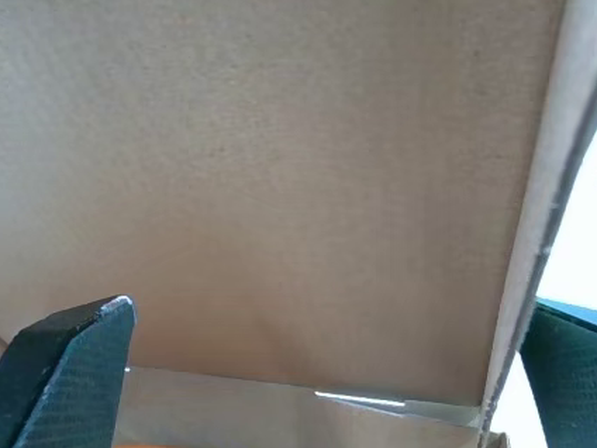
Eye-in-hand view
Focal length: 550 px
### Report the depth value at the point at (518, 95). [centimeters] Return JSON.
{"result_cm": 8.0}

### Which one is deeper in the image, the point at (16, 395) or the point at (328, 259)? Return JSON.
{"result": "point at (328, 259)"}

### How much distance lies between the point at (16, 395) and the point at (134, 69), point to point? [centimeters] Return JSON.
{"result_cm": 5.5}

